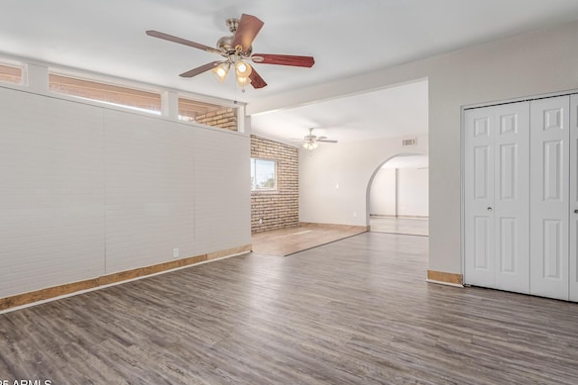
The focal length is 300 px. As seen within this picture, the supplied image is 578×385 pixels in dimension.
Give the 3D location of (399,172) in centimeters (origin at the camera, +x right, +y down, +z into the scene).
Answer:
(471, -84, 1275)

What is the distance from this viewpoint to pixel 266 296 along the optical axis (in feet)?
11.2

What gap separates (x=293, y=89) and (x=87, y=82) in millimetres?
2890

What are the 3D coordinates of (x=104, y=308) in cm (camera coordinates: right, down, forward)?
(-189, 120, 317)

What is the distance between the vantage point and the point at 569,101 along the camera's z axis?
2995 millimetres

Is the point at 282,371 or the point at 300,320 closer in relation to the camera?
the point at 282,371

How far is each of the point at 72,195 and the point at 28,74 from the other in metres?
1.42

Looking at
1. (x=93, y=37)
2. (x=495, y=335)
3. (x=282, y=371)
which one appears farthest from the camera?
(x=93, y=37)

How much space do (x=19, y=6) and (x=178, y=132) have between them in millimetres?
2281

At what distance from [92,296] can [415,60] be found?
4.82m

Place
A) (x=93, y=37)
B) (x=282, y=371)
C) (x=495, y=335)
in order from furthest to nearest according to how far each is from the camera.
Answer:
(x=93, y=37) → (x=495, y=335) → (x=282, y=371)

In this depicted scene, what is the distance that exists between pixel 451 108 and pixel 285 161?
6328 mm

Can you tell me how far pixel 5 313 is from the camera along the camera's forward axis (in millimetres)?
3088

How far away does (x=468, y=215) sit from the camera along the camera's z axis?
11.7ft

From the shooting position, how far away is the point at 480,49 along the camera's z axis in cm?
340

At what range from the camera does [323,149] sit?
9.64m

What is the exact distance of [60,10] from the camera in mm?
2655

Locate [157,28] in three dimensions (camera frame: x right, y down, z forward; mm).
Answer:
(-1280, -1602, 2985)

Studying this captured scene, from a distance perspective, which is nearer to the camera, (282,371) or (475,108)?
(282,371)

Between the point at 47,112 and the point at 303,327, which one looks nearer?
the point at 303,327

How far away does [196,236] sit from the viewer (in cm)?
498

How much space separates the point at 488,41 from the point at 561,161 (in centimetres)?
152

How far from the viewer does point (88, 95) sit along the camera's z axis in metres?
4.00
